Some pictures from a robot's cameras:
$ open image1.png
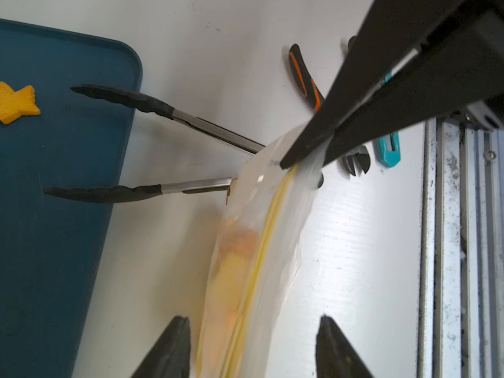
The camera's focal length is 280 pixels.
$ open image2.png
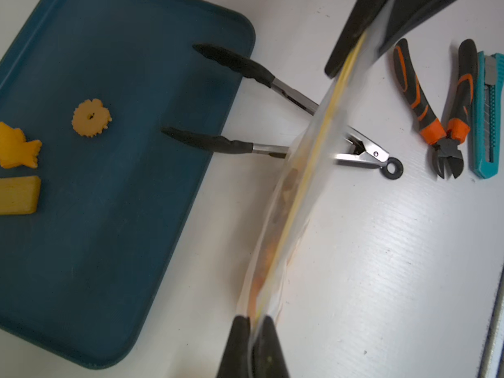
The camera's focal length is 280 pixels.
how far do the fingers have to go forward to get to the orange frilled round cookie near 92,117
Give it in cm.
about 24.1 cm
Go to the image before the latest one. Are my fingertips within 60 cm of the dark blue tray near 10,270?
yes
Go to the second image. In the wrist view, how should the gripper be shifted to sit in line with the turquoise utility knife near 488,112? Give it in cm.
right by 26.3 cm / up by 0.7 cm
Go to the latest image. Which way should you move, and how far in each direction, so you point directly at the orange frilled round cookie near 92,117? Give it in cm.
left by 18.2 cm / up by 0.2 cm
